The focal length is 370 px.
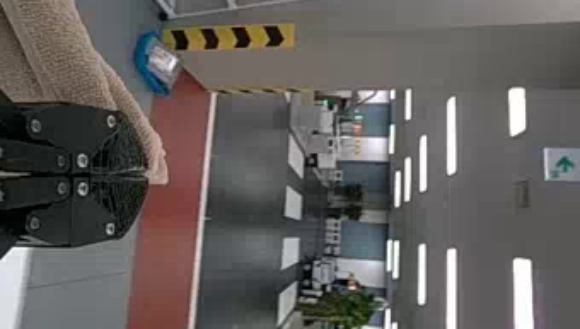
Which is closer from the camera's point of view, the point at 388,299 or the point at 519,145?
the point at 519,145

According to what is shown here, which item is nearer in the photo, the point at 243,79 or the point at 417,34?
the point at 417,34

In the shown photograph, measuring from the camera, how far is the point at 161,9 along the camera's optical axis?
2150 mm

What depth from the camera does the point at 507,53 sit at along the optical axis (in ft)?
6.894

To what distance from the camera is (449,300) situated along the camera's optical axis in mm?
5770

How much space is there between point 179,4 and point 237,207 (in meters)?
2.230

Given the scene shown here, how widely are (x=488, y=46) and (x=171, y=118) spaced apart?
191.8 centimetres

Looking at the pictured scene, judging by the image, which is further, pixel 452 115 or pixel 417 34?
pixel 452 115

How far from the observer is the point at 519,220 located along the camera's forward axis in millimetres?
3607

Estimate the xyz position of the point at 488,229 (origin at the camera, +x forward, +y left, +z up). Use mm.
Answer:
(4416, -2316, -762)

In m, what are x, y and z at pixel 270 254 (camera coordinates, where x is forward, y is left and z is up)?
(5.418, 0.299, -1.333)

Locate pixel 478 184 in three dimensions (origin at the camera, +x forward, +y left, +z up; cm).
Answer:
(486.8, -241.5, -26.7)

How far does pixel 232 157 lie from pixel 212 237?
86.6 cm

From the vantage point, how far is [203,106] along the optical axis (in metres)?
2.929

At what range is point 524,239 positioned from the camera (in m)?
3.479

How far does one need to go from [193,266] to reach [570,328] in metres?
2.773

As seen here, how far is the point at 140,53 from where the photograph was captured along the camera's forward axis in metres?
1.922

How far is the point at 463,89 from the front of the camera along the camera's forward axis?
8.609 feet

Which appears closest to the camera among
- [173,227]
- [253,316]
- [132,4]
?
[132,4]

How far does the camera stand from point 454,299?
5581 mm

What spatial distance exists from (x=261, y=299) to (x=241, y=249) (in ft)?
4.417

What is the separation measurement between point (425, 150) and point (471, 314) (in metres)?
4.336

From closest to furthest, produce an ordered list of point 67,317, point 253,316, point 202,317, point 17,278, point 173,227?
1. point 17,278
2. point 67,317
3. point 173,227
4. point 202,317
5. point 253,316
